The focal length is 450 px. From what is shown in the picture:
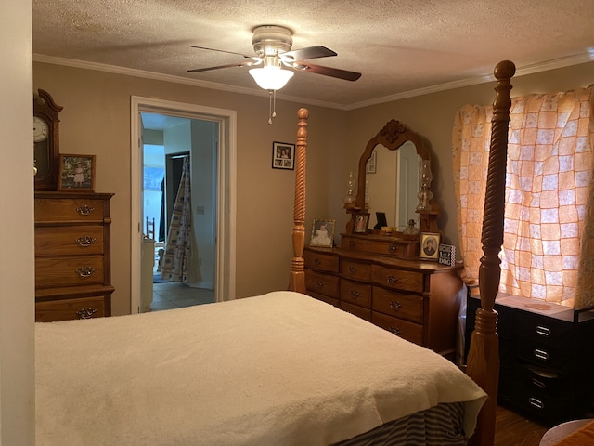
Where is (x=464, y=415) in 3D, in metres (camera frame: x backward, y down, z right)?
(-1.71, 0.74, 0.64)

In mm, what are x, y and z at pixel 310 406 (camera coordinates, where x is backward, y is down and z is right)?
(-1377, 565, 42)

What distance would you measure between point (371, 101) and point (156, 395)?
12.3 ft

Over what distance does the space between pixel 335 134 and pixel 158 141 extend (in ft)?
12.1

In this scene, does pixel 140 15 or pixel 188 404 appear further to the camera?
pixel 140 15

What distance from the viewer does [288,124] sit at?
14.6 feet

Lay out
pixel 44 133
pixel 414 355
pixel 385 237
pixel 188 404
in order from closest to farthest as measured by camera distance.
pixel 188 404 → pixel 414 355 → pixel 44 133 → pixel 385 237

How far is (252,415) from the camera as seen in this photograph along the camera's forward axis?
51.5 inches

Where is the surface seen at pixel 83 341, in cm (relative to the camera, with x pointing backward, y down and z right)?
(-189, 50, -90)

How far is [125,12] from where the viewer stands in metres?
2.37

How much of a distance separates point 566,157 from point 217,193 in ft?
9.33

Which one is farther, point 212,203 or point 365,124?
point 212,203

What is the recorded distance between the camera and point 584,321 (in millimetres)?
2662

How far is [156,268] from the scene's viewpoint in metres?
7.27

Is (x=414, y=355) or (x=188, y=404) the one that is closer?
(x=188, y=404)

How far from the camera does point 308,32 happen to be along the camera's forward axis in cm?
264

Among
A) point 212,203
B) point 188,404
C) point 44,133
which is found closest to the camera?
point 188,404

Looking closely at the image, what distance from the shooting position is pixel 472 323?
331 cm

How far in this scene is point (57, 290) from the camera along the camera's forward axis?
296 centimetres

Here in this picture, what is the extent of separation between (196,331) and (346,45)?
1968 millimetres

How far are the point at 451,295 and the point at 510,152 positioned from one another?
1.17 m

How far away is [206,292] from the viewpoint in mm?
5855

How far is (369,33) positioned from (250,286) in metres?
2.58
